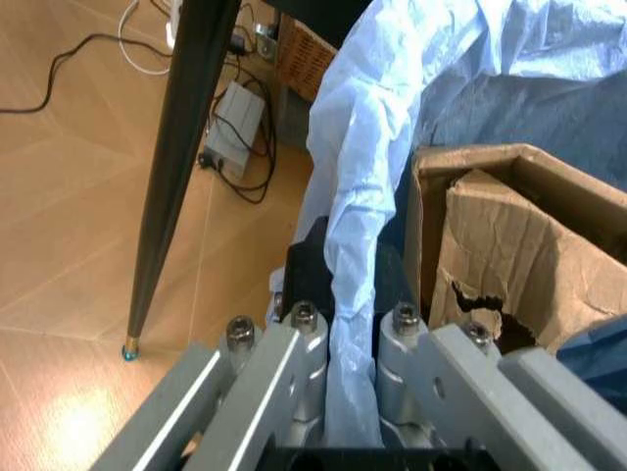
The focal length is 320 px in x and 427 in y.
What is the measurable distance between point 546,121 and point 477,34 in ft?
0.206

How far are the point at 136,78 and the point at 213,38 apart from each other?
0.877 metres

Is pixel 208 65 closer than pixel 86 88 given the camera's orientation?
Yes

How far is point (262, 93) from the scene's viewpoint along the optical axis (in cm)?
119.4

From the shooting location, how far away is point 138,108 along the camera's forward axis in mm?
954

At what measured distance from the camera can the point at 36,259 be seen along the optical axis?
2.333 ft

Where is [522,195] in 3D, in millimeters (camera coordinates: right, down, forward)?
(95, -14, 143)

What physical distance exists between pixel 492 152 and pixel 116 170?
37.45 inches

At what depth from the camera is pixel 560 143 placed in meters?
0.157

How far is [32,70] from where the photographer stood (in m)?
0.855

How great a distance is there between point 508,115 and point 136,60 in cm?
114.9

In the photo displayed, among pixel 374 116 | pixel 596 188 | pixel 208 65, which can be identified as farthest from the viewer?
pixel 208 65

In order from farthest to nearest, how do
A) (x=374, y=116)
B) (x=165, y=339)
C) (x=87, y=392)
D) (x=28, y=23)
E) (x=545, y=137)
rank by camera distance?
1. (x=28, y=23)
2. (x=165, y=339)
3. (x=87, y=392)
4. (x=545, y=137)
5. (x=374, y=116)

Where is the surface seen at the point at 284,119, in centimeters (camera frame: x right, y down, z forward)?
(-9.9, -31.1, 111.4)

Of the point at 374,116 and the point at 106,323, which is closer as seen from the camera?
the point at 374,116

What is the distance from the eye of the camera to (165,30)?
43.35 inches

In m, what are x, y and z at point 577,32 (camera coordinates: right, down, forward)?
(0.112, -0.065, 0.134)

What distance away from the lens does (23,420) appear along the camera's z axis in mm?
609

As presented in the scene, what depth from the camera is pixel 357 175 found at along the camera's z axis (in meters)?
0.091

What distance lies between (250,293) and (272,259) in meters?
0.112

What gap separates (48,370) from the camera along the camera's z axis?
2.137 feet

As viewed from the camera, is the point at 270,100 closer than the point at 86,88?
No

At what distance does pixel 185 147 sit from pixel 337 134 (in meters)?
0.301
